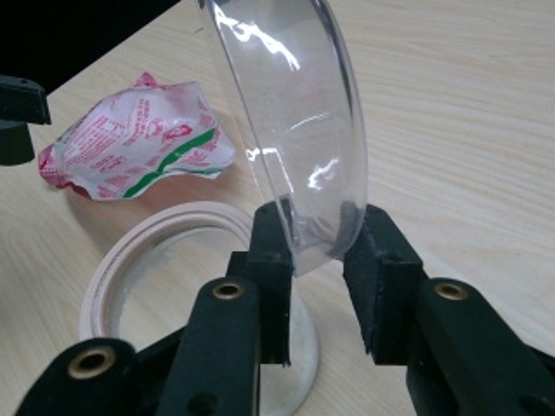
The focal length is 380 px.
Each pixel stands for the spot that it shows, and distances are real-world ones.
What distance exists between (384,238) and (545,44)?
0.32 meters

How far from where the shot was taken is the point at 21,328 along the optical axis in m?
0.27

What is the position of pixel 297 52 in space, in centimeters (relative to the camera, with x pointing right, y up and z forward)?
(0.4, 3.0, 7.2)

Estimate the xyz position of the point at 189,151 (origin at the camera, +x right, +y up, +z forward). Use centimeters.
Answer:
(-5.7, 3.7, 24.7)

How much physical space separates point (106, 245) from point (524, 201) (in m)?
0.29

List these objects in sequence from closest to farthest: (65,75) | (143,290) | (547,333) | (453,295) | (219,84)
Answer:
1. (453,295)
2. (547,333)
3. (143,290)
4. (219,84)
5. (65,75)

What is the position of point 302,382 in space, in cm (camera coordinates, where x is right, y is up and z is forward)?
(1.3, -9.1, 19.6)

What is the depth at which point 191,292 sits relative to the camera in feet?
0.81

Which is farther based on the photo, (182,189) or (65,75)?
(65,75)

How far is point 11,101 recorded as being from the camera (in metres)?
0.20

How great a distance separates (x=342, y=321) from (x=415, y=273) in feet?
0.48

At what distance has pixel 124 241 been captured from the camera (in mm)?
161

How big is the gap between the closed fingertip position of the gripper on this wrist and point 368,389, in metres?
0.12

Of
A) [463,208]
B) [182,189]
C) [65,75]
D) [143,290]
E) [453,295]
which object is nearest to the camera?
[453,295]

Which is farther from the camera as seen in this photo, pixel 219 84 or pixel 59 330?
pixel 219 84

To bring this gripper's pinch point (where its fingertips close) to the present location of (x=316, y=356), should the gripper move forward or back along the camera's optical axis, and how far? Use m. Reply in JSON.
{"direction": "forward", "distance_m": 0.089}

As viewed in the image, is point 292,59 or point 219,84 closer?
point 292,59

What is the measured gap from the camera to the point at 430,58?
327 millimetres

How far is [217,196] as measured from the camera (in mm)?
296

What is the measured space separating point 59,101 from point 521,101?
496mm

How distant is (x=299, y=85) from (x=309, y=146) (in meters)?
0.01

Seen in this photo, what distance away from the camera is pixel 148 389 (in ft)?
0.21

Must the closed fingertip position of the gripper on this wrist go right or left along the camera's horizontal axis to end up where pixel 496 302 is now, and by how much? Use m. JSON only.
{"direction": "right", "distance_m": 0.104}

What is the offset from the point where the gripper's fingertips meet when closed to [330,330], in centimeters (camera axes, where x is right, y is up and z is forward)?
(1.9, -6.2, 9.7)

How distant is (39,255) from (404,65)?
0.35 meters

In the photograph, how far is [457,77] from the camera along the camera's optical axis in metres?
0.30

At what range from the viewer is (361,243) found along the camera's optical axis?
87mm
